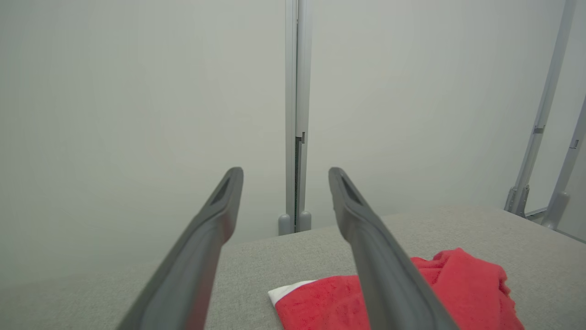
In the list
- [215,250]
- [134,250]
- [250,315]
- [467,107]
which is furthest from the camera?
[467,107]

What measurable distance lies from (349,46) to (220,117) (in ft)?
1.305

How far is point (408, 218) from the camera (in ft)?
1.590

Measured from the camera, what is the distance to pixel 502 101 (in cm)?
83.7

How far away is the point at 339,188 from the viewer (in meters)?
0.090

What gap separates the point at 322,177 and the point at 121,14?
63.6cm

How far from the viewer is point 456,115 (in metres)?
0.788

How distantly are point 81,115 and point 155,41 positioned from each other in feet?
0.765

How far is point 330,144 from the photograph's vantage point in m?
0.678

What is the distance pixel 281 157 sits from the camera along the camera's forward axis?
25.49 inches

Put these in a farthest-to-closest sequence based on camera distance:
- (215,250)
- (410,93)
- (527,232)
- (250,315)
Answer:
(410,93), (527,232), (250,315), (215,250)

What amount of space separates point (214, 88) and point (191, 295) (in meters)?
0.558

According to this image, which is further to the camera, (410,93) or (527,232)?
(410,93)

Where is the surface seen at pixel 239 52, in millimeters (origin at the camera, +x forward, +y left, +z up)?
(543, 127, 257)

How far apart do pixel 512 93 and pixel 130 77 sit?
1.281m

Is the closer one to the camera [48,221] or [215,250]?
[215,250]

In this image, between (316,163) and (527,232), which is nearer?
(527,232)

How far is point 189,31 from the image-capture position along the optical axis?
0.503 metres

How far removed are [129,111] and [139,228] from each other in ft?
1.005

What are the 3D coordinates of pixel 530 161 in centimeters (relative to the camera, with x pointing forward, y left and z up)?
(95.7, -107.3, -1.4)

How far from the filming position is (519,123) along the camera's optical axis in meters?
0.901

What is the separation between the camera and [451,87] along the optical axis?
0.748 meters

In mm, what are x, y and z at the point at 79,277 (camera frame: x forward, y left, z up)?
(324, 323, -181)
